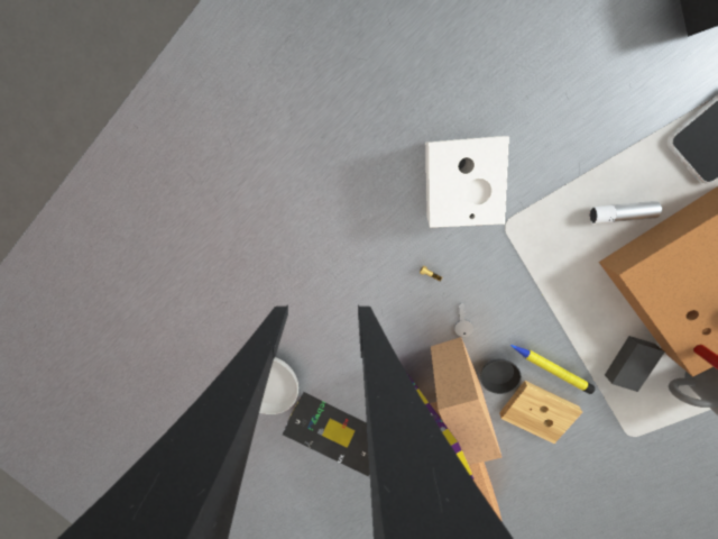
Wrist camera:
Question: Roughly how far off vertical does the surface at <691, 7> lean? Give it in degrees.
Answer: 0 deg

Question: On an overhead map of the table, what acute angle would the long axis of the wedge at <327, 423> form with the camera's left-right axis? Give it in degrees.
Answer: 27 deg

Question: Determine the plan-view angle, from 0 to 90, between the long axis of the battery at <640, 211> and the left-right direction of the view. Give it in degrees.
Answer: 7 deg

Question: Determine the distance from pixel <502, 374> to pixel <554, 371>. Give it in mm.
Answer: 72 millimetres

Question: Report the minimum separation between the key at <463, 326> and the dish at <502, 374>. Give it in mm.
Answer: 49 millimetres

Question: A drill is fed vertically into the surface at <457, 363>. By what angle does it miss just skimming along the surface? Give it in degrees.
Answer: 0 deg

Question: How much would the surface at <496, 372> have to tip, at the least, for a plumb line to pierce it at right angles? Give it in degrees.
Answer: 0 deg

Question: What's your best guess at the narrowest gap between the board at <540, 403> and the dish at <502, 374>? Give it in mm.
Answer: 15 millimetres

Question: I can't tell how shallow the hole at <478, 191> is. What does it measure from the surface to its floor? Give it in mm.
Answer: 6 millimetres

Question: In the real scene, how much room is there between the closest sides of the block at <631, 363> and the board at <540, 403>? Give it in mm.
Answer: 63 millimetres

